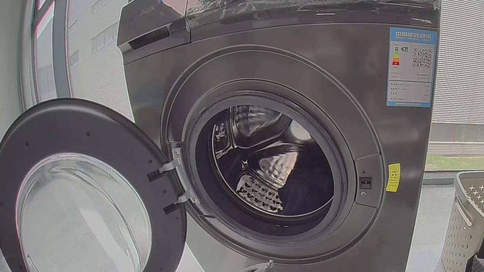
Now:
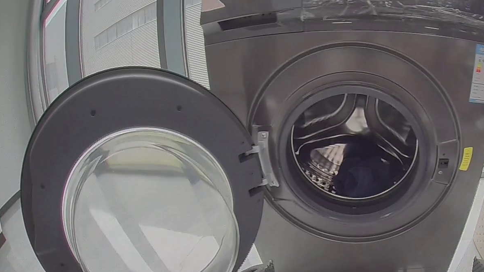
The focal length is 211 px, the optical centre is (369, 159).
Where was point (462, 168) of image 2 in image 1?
[390, 189]
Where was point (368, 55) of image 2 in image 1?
[255, 59]
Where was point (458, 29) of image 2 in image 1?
[360, 11]
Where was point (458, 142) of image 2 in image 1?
[379, 157]
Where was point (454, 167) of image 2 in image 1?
[381, 187]
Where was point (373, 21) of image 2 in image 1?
[259, 18]
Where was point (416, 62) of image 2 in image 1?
[309, 60]
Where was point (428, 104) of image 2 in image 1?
[334, 111]
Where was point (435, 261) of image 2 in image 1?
out of view
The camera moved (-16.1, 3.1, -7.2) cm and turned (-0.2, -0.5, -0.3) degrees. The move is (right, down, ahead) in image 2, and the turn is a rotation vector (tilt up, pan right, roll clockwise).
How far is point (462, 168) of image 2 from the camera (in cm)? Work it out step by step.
Same point in image 1: (390, 189)
Lens distortion: too large to triangulate
Depth ≈ 43.5 cm
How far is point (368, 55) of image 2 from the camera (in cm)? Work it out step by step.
Same point in image 1: (255, 59)
Lens distortion: too large to triangulate
Depth ≈ 34.1 cm
